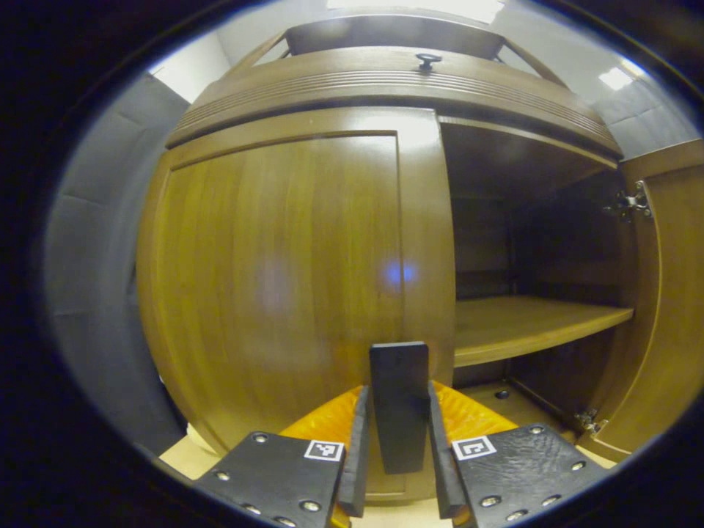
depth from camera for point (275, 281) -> roughly 14.8 cm
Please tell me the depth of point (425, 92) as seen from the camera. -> roughly 14.8 cm
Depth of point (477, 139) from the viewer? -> roughly 18.4 cm
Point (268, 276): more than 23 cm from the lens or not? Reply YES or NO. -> NO
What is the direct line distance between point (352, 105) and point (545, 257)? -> roughly 45.1 cm
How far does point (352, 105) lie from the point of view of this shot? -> roughly 16.0 cm
